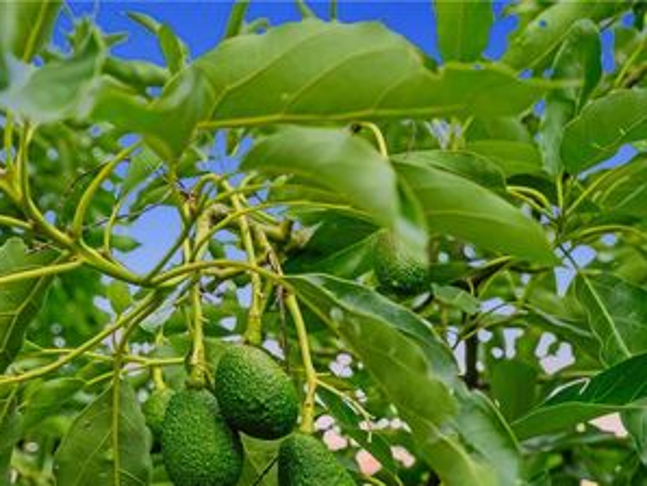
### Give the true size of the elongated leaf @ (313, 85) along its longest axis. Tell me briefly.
Measured end to end, the elongated leaf @ (313, 85) is approximately 9.5 inches.

